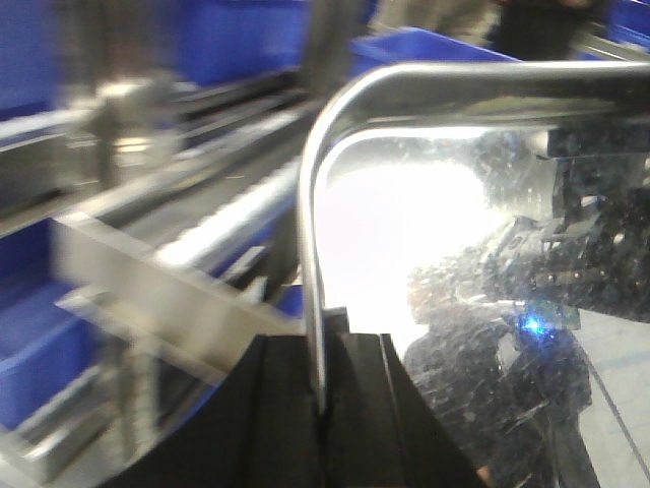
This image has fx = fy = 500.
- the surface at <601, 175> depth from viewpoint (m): 0.192
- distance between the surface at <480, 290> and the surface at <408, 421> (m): 0.101
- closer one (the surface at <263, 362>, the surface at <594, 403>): surface at <263, 362>
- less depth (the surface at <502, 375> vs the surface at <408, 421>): surface at <408, 421>
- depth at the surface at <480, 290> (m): 0.171
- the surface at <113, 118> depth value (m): 0.466
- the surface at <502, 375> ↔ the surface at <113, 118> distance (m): 0.414
